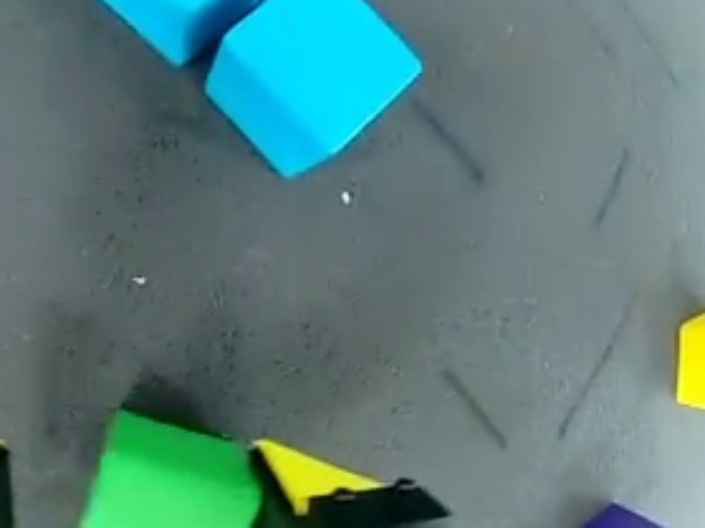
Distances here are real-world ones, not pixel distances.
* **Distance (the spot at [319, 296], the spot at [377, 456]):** 1.7 inches
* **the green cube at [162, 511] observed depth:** 3.2 inches
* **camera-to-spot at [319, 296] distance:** 4.9 inches
